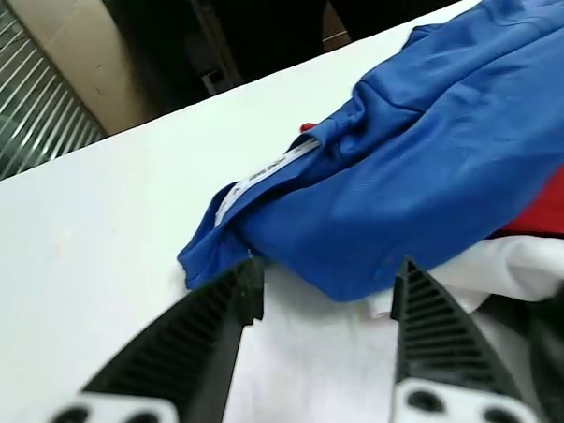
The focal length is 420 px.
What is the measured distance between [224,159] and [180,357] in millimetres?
288

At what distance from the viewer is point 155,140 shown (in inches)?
17.05

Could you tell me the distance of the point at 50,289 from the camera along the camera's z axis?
325mm

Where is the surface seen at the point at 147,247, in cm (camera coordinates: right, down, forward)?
(-10.2, 2.7, 32.1)

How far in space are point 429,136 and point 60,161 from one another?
0.421m

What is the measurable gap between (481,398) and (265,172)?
205 mm

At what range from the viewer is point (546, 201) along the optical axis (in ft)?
0.555

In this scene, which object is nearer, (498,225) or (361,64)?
(498,225)

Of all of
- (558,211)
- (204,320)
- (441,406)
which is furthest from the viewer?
(558,211)

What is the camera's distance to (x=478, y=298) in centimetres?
19.8

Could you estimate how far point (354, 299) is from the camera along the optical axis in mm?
198

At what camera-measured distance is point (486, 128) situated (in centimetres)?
18.5

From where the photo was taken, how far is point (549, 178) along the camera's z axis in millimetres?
169

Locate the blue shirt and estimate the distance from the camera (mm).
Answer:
[432,162], 187 mm

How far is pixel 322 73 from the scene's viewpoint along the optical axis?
0.412m

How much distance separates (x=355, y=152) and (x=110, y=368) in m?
0.186

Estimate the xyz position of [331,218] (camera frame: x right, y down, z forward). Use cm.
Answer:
(2.3, 0.3, 19.3)

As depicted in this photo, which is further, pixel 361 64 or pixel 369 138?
pixel 361 64
